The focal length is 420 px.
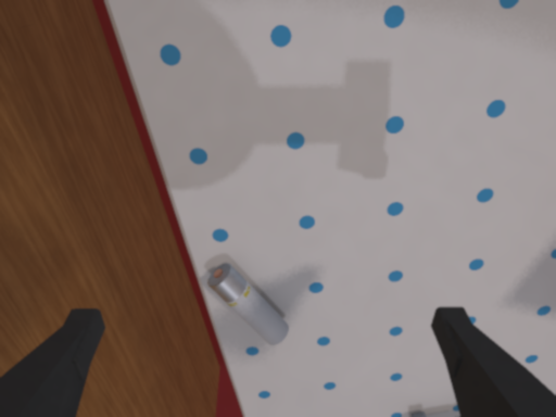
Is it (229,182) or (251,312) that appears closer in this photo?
(229,182)

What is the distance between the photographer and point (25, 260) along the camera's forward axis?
54.2cm

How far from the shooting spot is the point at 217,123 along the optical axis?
0.17 m

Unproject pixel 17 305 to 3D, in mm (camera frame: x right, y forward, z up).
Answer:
(-320, 515, -120)

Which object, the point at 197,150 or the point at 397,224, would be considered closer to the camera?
the point at 197,150

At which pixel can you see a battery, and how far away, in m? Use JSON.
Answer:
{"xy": [248, 303], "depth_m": 0.200}

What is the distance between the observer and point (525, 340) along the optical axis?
242 millimetres

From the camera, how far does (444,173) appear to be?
18.3 cm

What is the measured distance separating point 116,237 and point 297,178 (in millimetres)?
721

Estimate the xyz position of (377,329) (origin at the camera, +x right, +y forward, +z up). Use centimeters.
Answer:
(5.5, 23.2, -6.7)

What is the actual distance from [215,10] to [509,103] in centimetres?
12.0

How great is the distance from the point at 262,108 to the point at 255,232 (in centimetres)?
6.0

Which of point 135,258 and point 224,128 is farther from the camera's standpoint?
point 135,258

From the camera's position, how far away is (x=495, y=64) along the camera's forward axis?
159 millimetres

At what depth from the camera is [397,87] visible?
0.531ft

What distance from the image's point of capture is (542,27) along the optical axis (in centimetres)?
15.3

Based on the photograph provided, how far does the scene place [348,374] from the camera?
0.25 m

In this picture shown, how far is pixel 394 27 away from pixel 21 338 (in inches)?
21.84
